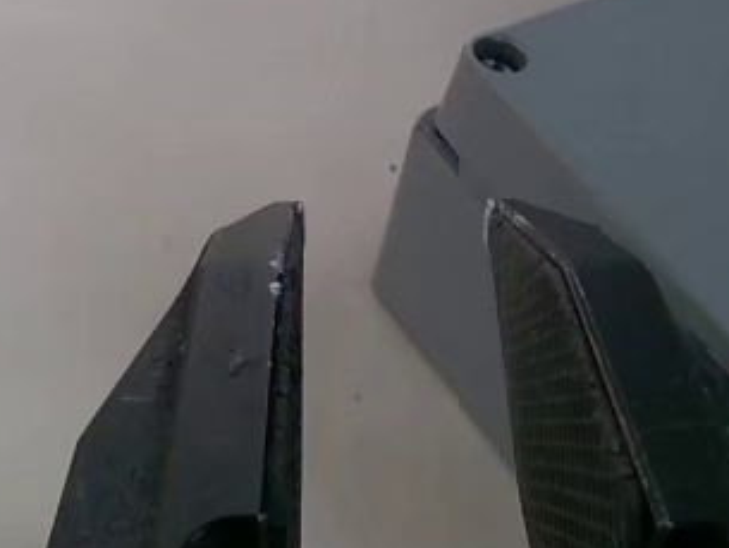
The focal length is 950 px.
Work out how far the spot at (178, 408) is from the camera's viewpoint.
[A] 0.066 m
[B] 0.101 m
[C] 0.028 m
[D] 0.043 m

A

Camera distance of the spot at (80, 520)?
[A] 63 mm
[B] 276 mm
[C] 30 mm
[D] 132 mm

A

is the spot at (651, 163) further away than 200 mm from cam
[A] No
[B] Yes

A

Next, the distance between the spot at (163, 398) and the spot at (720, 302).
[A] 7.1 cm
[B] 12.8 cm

A

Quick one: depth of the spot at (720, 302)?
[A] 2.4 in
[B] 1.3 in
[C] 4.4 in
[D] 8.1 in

C

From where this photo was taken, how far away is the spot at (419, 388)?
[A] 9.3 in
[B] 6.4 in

B

